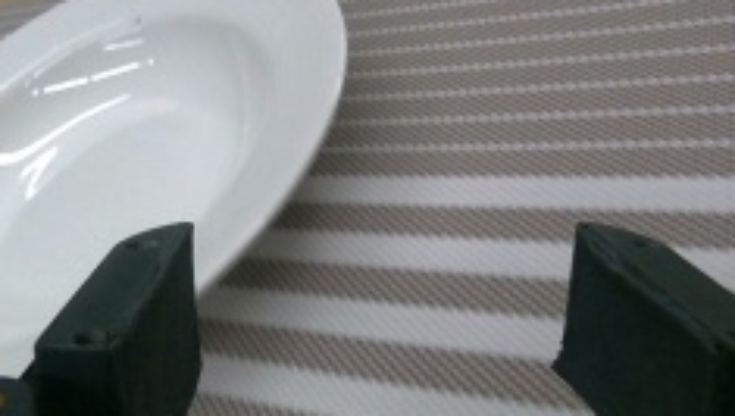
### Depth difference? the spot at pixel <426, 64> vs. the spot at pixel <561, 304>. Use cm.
8

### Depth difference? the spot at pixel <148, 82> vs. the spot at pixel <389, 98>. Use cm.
4

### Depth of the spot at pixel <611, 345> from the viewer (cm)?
9

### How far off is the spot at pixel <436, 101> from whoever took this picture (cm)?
23

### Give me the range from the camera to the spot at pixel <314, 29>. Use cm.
22

